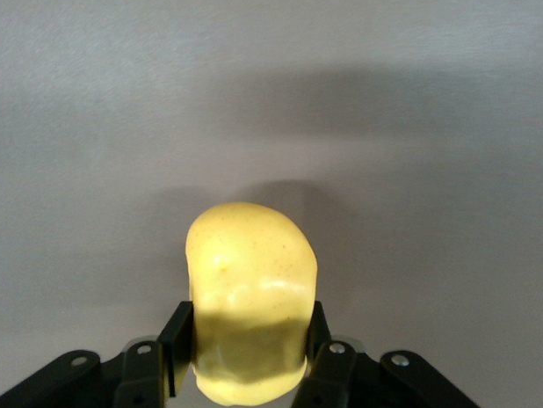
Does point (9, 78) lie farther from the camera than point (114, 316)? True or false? False
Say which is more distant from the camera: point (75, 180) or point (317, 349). Point (75, 180)
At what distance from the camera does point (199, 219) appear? 14.0 cm
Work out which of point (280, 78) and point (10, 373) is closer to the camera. Point (280, 78)
